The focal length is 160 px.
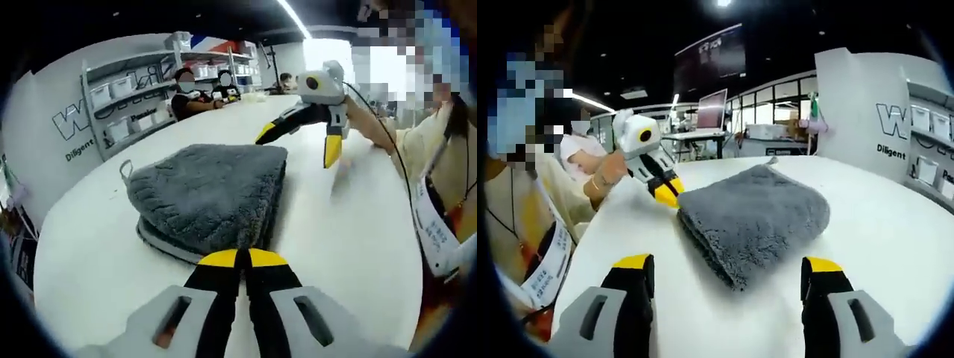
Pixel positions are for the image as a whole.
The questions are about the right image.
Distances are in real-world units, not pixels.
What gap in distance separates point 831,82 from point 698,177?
9.292 ft

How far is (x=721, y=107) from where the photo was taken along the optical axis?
76.5 cm

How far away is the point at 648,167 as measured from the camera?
26.4 centimetres

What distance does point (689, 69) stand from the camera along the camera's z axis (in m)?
0.79

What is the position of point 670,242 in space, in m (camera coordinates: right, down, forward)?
(-0.075, 0.079, 0.201)

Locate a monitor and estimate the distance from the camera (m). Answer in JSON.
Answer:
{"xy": [710, 111], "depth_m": 0.870}

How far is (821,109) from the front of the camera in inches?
82.87

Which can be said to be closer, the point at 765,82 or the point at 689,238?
the point at 689,238

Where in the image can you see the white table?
(894,224)

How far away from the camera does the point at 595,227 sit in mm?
209

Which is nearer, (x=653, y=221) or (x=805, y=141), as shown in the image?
(x=653, y=221)

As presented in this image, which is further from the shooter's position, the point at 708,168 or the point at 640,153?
the point at 708,168

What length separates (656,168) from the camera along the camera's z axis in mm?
264

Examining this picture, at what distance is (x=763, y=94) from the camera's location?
437.0 centimetres

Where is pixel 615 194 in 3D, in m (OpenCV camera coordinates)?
(-0.300, 0.022, 0.359)

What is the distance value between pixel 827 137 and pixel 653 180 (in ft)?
9.16

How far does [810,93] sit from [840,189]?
3689 mm

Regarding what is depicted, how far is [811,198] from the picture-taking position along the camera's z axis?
187 mm

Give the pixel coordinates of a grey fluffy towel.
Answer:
[757, 216]

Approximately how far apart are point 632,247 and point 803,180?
48.3 cm
